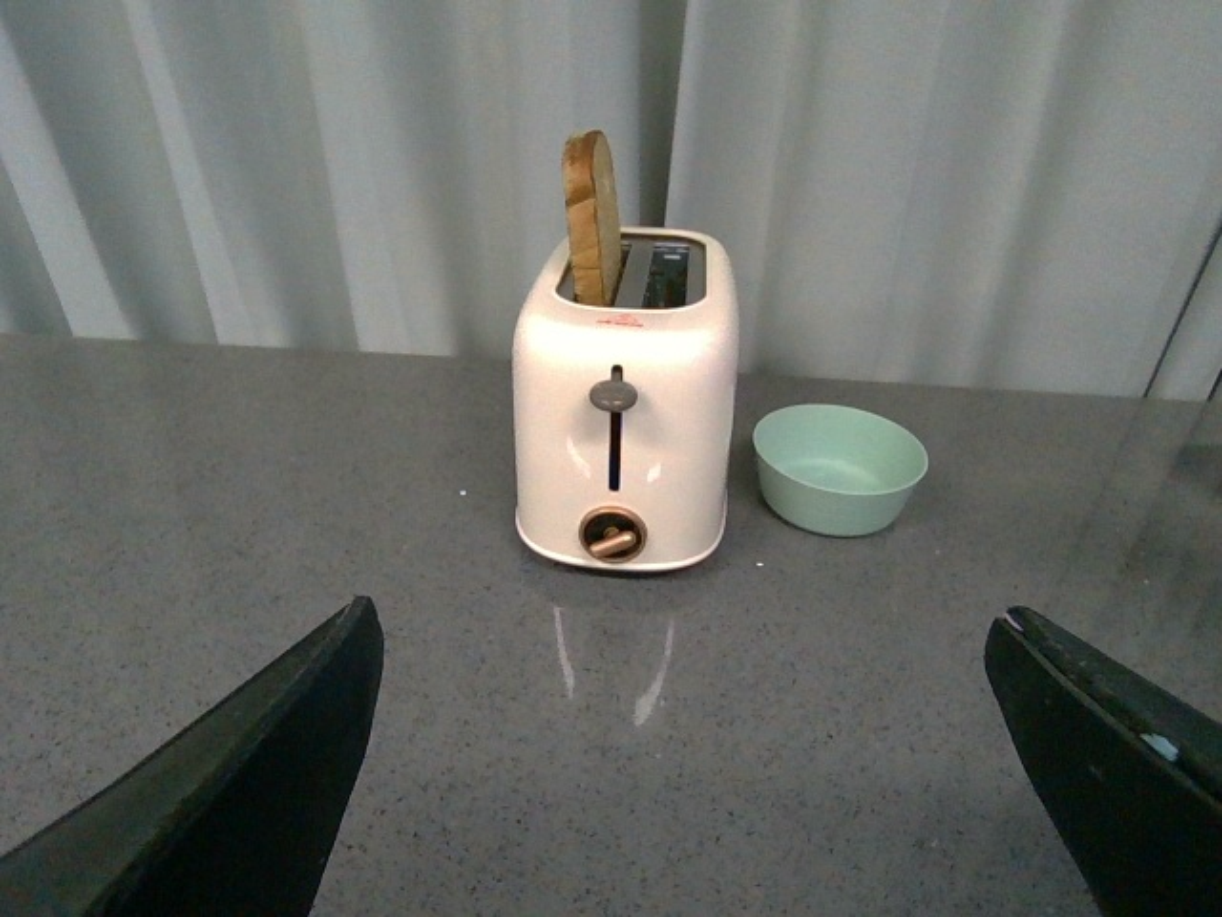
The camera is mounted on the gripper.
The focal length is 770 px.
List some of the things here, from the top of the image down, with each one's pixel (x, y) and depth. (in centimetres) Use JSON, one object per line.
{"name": "bread slice", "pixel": [587, 165], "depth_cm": 42.8}
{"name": "grey curtain", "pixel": [946, 191], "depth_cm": 63.3}
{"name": "white toaster", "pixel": [623, 411], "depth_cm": 38.2}
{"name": "light green bowl", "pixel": [842, 470], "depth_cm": 57.9}

